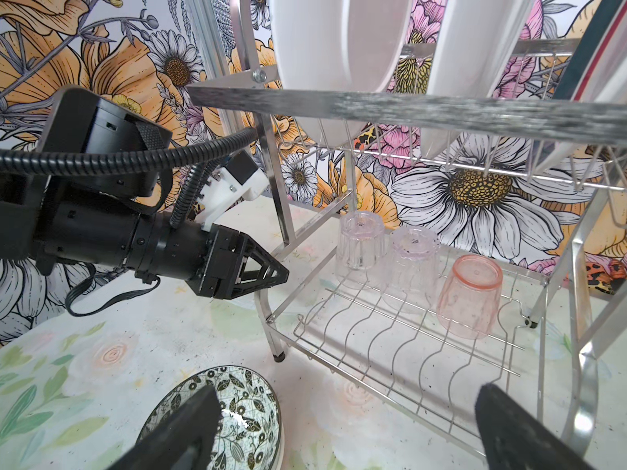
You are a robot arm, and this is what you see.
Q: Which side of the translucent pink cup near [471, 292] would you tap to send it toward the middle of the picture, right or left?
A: right
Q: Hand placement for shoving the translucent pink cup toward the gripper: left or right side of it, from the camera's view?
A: right
